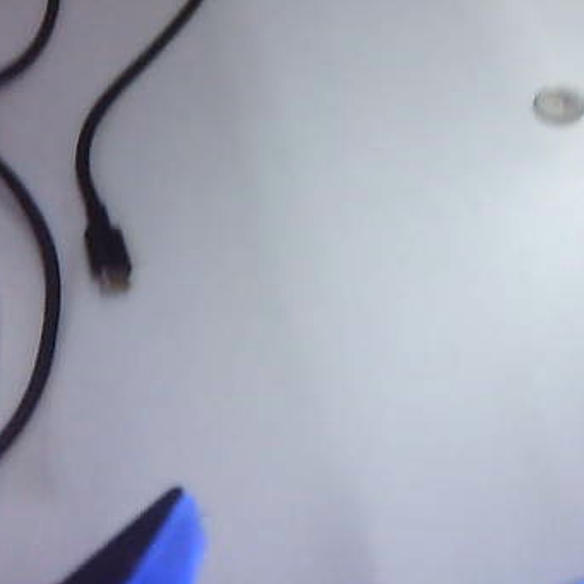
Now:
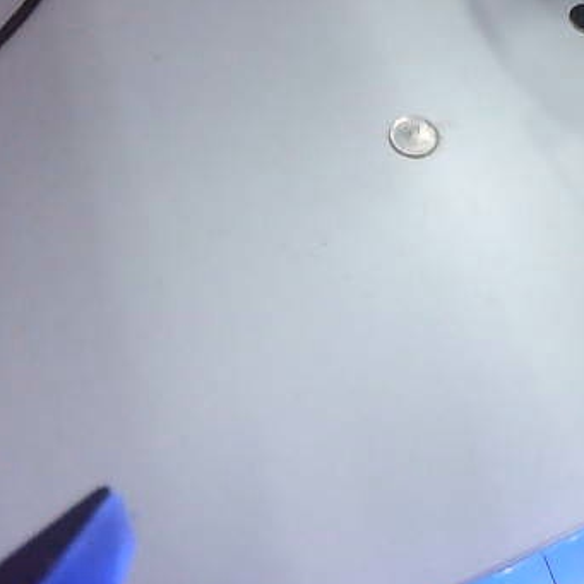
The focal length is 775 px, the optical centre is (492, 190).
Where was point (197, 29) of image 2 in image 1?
[343, 19]
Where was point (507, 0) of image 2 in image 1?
out of view
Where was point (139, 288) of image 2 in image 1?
[295, 257]
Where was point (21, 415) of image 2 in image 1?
[188, 377]
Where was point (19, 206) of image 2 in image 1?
[185, 185]
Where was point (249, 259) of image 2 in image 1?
[398, 228]
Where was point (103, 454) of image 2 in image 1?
[265, 415]
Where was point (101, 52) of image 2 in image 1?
[256, 44]
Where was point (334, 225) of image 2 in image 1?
[481, 193]
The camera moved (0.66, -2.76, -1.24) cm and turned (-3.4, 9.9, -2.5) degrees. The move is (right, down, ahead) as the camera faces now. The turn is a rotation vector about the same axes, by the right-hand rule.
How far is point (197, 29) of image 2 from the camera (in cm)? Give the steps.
In image 1: (343, 19)
Lens distortion: small
With the camera's turn undone = (343, 19) rotated by (3.4, -9.9, 2.5) degrees = (204, -50)
Disparity in y = -50 − 29 = -79 px
Pixels from centre = -50 − 190 = -240 px
Depth = (focal length × move down − pixels from centre × move ahead) ÷ disparity = (775 × (-2.76) − (-240) × (-1.24)) ÷ (-79) = (-2139 − 297.6) ÷ (-79) = -2436.6 ÷ (-79) = 30.8 cm
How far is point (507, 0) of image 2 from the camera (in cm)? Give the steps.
In image 1: out of view, so can't triangulate
Estimated depth ≈ 34.1 cm
